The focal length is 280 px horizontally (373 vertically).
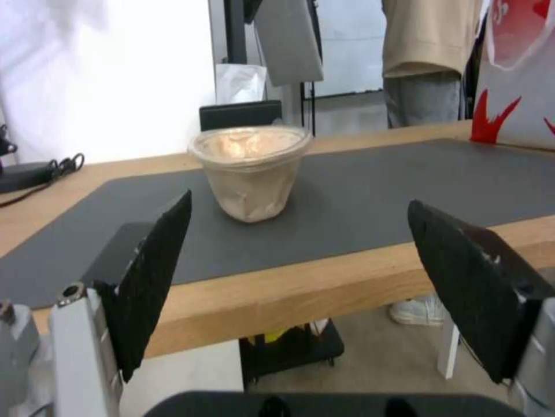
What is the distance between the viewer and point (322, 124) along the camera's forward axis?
9.505 feet

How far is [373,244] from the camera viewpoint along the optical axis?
0.864ft

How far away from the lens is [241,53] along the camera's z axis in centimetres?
92.7

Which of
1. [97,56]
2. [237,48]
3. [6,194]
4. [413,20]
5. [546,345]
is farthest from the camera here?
[413,20]

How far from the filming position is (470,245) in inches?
3.36

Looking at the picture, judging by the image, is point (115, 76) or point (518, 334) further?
point (115, 76)

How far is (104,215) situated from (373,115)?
295.9 centimetres

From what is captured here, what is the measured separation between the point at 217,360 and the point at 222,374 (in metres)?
0.047

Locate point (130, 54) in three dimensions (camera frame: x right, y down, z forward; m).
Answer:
(-0.382, -0.306, 0.728)

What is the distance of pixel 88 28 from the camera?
70.0 cm

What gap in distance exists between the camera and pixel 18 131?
0.718 m

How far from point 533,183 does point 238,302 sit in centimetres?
40.4

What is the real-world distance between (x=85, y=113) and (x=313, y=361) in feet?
3.252

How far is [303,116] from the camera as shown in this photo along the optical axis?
265.6cm

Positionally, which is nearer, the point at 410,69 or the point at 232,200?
the point at 232,200

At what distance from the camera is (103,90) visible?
28.88 inches

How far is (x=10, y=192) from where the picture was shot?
1.777 feet

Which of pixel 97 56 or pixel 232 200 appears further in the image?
pixel 97 56

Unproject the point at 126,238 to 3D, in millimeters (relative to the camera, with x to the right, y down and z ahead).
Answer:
(-50, 7, 93)

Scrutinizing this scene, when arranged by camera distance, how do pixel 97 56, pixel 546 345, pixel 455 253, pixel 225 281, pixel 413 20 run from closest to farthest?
pixel 546 345 → pixel 455 253 → pixel 225 281 → pixel 97 56 → pixel 413 20

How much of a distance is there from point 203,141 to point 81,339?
335 millimetres

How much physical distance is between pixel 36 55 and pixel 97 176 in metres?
0.328

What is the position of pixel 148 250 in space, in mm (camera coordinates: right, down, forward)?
(-42, 10, 93)
